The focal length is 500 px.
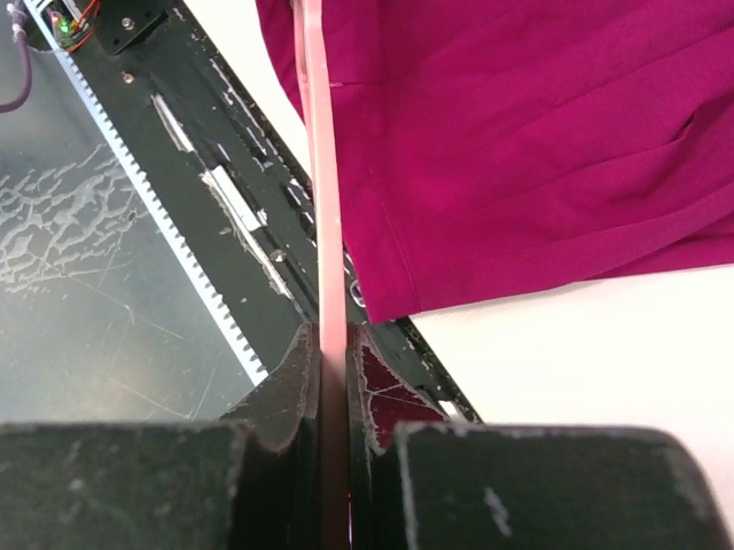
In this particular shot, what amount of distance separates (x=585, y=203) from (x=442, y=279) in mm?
115

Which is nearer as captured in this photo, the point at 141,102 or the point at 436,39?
the point at 436,39

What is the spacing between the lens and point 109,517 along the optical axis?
0.097 ft

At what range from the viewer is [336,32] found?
40.7 cm

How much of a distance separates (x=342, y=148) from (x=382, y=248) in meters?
0.096

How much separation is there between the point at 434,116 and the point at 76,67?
14.22 inches

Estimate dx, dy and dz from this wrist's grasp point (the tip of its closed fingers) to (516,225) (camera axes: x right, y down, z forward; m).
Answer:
(0.118, -0.054, 0.218)

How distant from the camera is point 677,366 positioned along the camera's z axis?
0.358 metres

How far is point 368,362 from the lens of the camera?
110 mm

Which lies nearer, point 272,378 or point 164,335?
point 272,378

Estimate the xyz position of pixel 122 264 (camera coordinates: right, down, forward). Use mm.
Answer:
(-225, -10, 442)

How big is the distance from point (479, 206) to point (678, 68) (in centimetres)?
15.4

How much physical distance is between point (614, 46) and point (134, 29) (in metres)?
0.416

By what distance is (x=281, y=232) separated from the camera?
42.0 centimetres

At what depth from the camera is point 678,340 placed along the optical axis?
0.360 meters

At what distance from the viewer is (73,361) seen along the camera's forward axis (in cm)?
44.0

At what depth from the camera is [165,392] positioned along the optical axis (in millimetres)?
421

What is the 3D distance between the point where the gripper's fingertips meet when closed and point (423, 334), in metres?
0.249

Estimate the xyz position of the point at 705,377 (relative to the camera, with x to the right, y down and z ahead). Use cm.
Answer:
(23.5, 7.1, 35.4)

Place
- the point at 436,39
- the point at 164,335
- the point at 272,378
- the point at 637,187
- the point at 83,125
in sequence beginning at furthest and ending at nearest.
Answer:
1. the point at 83,125
2. the point at 164,335
3. the point at 436,39
4. the point at 637,187
5. the point at 272,378

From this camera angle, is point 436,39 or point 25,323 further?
point 25,323

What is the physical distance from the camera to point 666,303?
0.363 meters

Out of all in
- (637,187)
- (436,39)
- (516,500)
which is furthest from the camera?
(436,39)

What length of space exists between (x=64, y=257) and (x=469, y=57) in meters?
0.400

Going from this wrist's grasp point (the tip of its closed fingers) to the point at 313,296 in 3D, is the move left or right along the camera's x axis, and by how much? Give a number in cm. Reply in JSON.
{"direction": "left", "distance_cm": 3.5}

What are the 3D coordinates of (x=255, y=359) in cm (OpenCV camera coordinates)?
(-9.4, 7.1, 41.1)

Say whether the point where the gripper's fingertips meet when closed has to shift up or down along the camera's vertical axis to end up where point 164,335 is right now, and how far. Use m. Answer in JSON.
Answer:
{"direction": "down", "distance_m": 0.036}
